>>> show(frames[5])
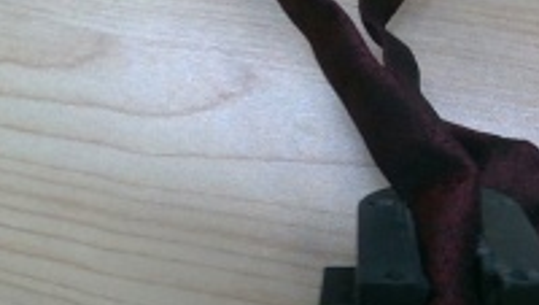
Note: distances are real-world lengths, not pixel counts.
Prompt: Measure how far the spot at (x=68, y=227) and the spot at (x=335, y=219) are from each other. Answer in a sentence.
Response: Between the spot at (x=68, y=227) and the spot at (x=335, y=219), the distance is 2.2 in.

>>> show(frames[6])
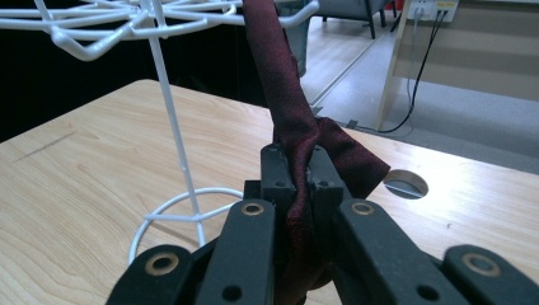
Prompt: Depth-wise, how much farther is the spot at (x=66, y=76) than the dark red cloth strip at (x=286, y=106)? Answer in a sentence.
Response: In this image, the spot at (x=66, y=76) is behind the dark red cloth strip at (x=286, y=106) by roughly 30.9 in.

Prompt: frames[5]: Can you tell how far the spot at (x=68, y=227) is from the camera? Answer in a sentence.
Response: From where the picture was taken, the spot at (x=68, y=227) is about 5.2 in away.

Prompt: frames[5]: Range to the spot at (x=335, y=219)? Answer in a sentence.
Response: Along the camera's viewing axis, the spot at (x=335, y=219) is 4.7 in out.

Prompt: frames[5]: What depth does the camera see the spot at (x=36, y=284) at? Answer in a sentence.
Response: The z-distance from the camera to the spot at (x=36, y=284) is 5.2 in.

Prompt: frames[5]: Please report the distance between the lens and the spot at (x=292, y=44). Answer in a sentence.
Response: The photo places the spot at (x=292, y=44) at a depth of 5.0 in.

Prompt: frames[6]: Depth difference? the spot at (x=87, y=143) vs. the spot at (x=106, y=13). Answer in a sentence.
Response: Relative to the spot at (x=106, y=13), the spot at (x=87, y=143) is further back by 10.3 in.

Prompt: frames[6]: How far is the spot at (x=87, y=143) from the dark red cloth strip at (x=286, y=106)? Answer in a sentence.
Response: The actual distance between the spot at (x=87, y=143) and the dark red cloth strip at (x=286, y=106) is close to 16.5 in.

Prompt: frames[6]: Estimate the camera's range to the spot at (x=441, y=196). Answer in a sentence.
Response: Seen from the camera, the spot at (x=441, y=196) lies at a depth of 12.1 in.

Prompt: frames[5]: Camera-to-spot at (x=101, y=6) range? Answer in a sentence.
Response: The spot at (x=101, y=6) appears at a camera distance of 5.5 in.

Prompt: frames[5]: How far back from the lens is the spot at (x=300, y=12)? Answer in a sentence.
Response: The photo places the spot at (x=300, y=12) at a depth of 5.0 in.

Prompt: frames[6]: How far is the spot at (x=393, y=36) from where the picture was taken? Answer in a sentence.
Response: The spot at (x=393, y=36) appears at a camera distance of 115.7 in.

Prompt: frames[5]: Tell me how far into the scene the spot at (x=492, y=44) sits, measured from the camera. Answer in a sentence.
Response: The camera sees the spot at (x=492, y=44) at a depth of 4.6 in.

